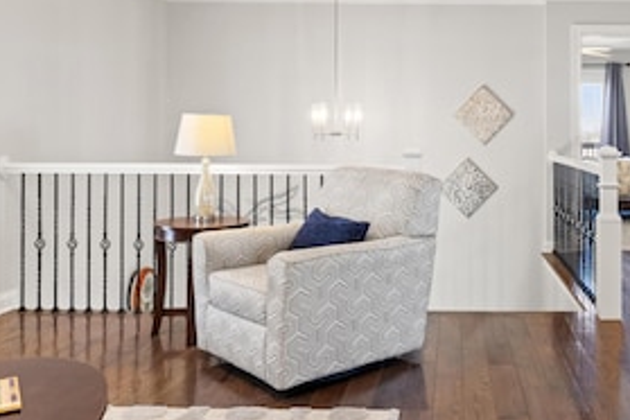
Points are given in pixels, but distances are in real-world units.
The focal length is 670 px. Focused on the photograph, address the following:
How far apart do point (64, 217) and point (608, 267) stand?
3897mm

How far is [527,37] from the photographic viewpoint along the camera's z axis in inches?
244

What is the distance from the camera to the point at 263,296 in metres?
3.15

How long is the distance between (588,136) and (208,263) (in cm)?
931

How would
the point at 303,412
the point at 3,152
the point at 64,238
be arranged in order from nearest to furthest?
the point at 303,412, the point at 3,152, the point at 64,238

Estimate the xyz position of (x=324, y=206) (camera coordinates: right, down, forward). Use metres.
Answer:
(0.07, -0.03, 3.83)

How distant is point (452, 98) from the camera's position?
6436mm

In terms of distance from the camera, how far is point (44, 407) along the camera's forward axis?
1.85 meters

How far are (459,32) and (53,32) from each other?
347cm

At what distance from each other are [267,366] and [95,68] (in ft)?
11.1

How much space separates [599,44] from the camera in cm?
956

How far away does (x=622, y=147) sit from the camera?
10.5 metres

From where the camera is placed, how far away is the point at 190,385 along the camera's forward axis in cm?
332

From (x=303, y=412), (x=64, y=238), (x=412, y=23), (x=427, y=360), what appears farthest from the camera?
(x=412, y=23)

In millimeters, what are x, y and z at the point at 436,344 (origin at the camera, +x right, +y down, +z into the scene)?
(677, 716, 3692)

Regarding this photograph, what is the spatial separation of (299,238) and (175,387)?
2.74ft

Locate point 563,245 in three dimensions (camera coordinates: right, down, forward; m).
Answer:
(2.13, 0.31, 5.55)

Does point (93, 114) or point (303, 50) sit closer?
point (93, 114)

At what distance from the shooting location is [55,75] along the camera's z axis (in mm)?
5080

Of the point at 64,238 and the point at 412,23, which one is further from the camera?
the point at 412,23

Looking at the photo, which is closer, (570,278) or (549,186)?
(570,278)

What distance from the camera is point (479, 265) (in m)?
6.55

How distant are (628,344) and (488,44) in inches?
145
